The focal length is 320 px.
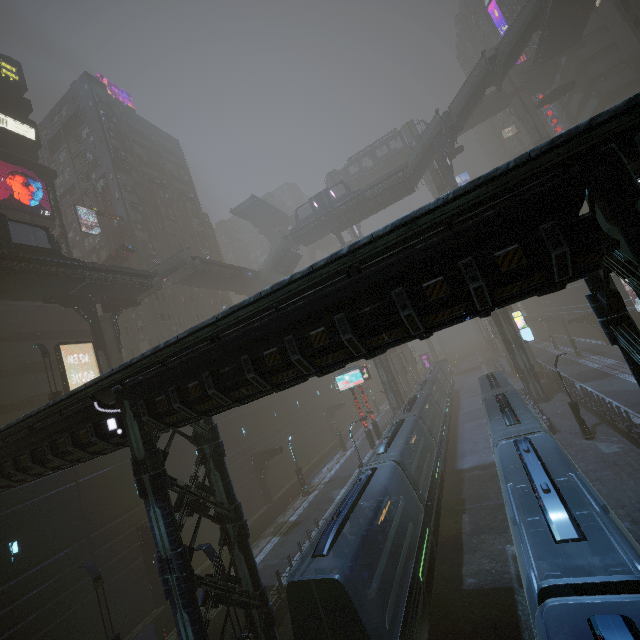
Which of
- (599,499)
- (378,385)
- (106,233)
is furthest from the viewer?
(378,385)

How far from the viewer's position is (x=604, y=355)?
39.7m

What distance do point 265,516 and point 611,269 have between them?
1201 inches

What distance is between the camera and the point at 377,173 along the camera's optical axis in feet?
198

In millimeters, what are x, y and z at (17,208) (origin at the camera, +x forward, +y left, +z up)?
(30469, 28802, 10616)

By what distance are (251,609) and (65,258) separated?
25739mm

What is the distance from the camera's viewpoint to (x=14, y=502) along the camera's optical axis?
16.3 metres

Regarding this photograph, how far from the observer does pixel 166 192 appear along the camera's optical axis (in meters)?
51.6

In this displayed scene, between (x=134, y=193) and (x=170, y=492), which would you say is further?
(x=134, y=193)

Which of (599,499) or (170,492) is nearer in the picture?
(599,499)

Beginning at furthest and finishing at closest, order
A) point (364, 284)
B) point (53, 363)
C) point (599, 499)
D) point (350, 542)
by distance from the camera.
point (53, 363) > point (350, 542) > point (599, 499) > point (364, 284)

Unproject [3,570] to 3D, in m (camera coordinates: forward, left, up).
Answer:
(15.32, 15.15, -11.99)

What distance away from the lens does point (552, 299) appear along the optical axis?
63.2m

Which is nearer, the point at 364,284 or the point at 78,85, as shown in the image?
the point at 364,284

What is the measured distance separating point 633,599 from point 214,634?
18.2m

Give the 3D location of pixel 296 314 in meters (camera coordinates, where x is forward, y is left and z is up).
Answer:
(7.16, 0.53, 0.12)

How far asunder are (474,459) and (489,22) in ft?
316

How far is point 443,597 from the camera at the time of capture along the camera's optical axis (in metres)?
14.4

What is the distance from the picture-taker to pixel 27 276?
22.1 m

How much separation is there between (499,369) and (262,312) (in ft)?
181

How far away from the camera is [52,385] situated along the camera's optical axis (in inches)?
1139

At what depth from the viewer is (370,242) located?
5.93m

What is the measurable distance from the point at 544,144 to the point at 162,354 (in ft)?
30.5
